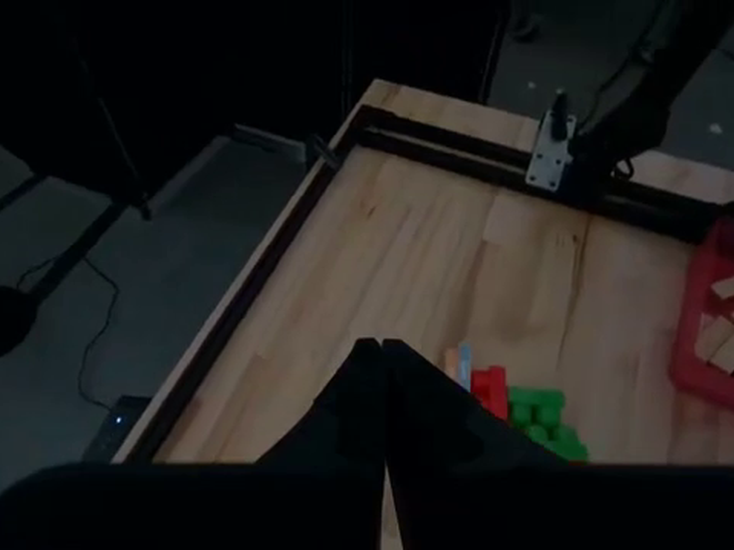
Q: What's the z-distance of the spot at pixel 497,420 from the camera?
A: 7 centimetres
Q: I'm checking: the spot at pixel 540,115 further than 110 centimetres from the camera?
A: Yep
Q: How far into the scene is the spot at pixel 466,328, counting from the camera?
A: 65 centimetres
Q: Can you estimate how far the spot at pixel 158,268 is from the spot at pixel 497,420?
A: 182 centimetres
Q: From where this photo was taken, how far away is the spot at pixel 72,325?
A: 157 centimetres
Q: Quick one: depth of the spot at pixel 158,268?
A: 173 centimetres
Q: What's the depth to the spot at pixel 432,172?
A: 82 centimetres
